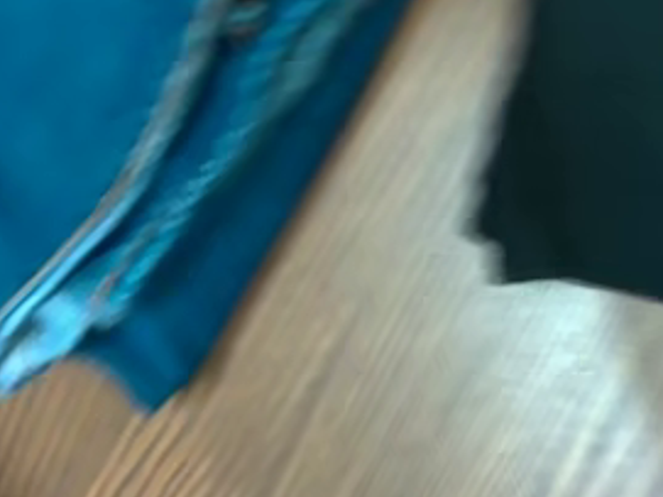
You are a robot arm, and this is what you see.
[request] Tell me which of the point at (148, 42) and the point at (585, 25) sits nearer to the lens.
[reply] That would be the point at (585, 25).
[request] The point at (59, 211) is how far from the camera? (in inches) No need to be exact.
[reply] 13 inches or so.
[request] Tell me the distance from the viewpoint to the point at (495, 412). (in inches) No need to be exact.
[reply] 12 inches.
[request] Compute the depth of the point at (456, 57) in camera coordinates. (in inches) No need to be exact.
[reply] 12 inches from the camera.
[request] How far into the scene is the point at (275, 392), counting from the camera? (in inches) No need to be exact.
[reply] 13 inches, roughly.
